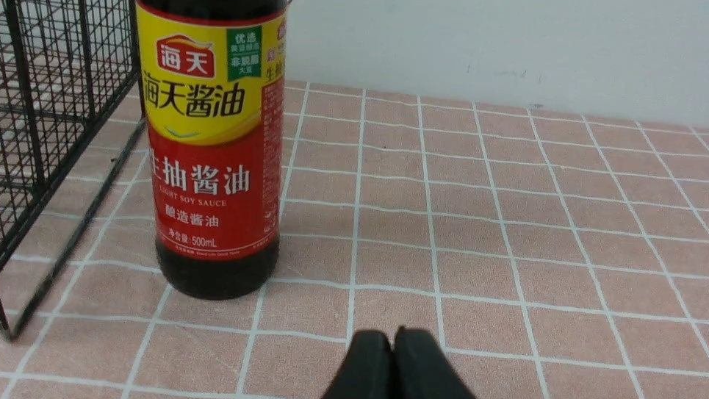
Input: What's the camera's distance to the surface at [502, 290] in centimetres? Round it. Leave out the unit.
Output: 42
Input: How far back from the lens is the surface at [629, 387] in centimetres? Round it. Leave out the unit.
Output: 36
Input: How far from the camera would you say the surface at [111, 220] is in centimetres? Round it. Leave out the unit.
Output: 43
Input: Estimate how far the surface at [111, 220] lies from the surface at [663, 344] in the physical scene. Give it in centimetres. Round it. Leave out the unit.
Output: 35
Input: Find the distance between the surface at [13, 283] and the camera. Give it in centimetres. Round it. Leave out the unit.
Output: 37
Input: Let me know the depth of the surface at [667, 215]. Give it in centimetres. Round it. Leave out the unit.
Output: 52
